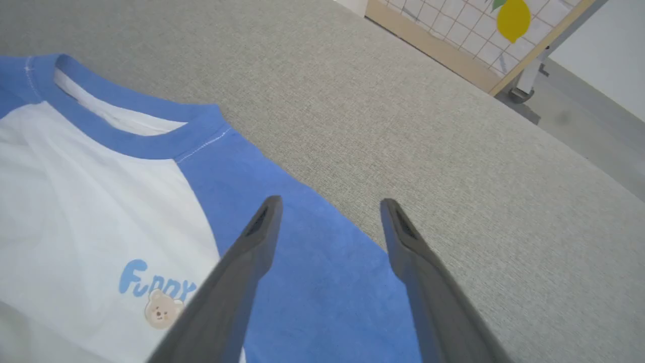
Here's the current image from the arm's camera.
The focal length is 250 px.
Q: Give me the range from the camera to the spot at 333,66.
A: 24.6 centimeters
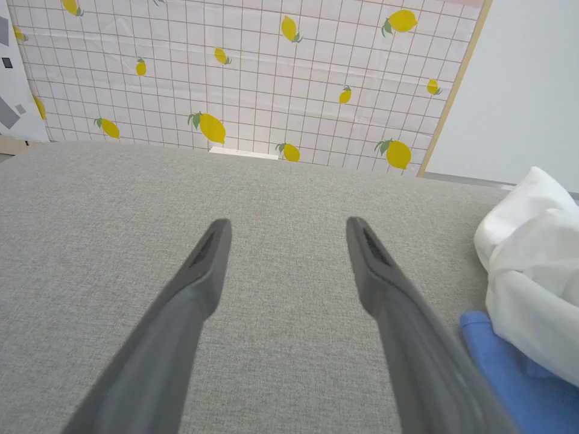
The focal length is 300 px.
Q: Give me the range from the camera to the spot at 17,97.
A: 83.8 centimeters
